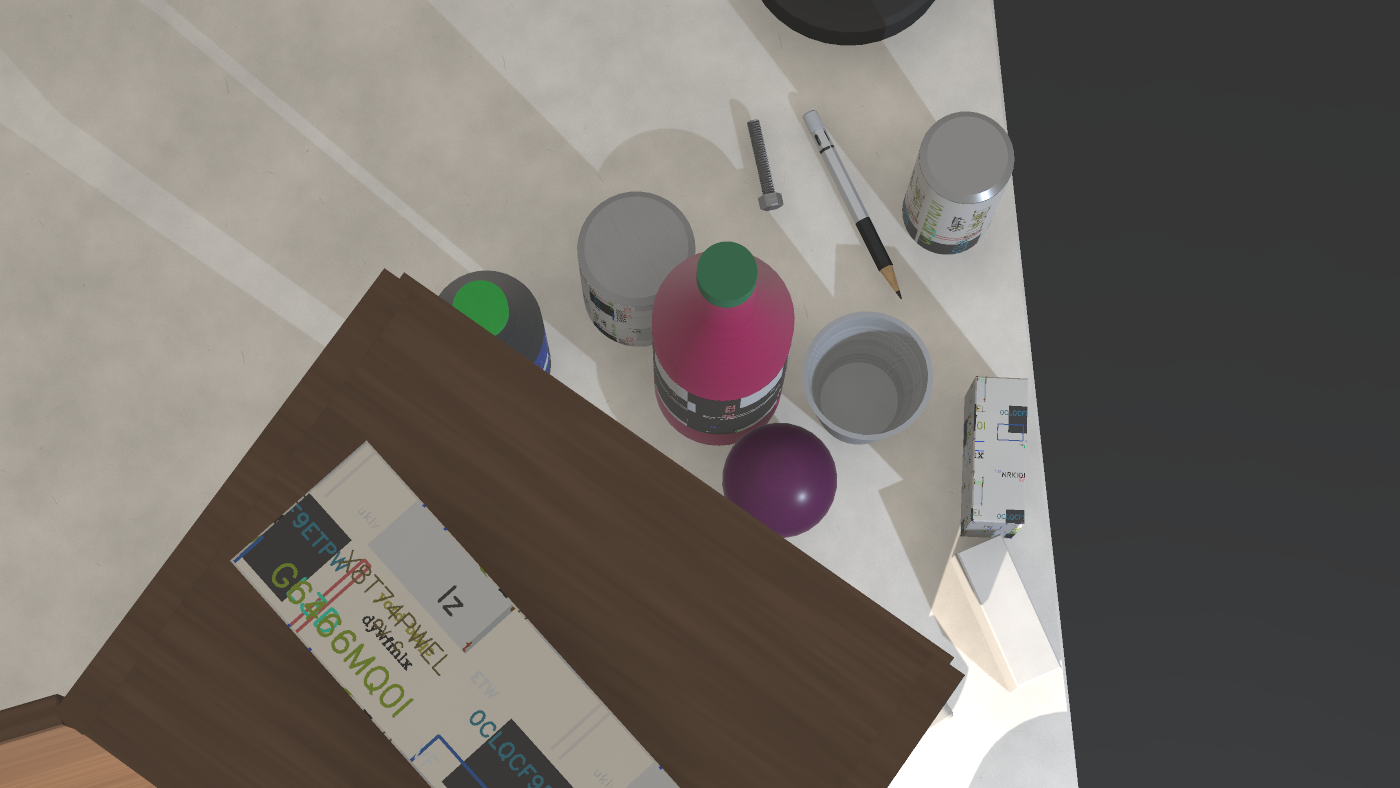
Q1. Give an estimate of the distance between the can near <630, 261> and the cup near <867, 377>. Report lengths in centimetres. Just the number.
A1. 19

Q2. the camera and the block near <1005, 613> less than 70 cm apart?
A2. no

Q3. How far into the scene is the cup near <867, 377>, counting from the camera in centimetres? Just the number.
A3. 175

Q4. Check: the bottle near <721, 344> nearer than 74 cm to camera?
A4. no

